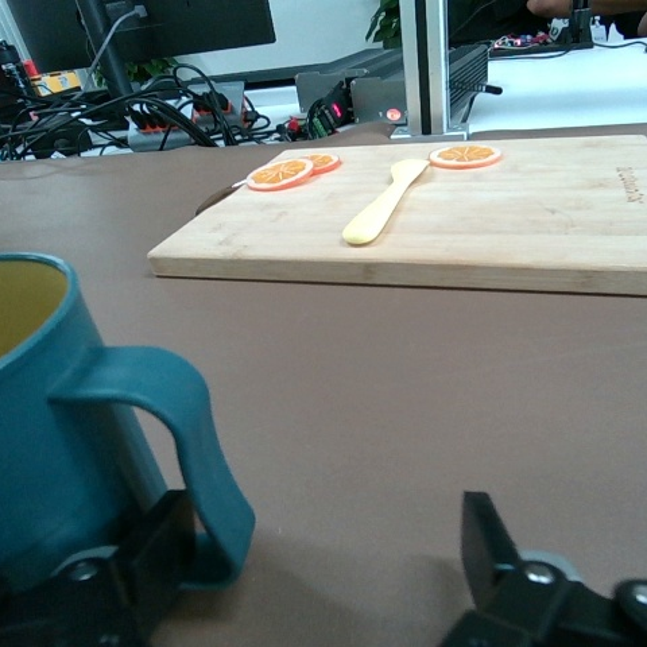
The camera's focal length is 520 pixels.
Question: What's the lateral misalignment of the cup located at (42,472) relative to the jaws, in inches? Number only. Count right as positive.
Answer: -2.2

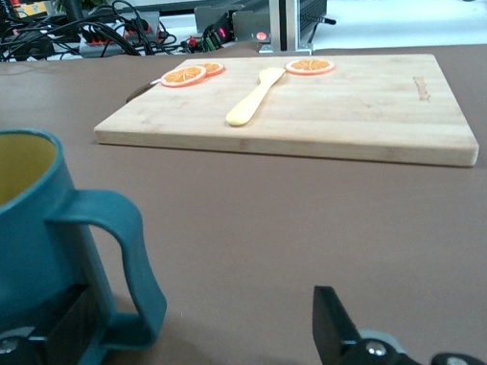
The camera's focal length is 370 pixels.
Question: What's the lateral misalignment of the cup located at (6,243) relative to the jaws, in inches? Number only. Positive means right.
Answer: -2.3

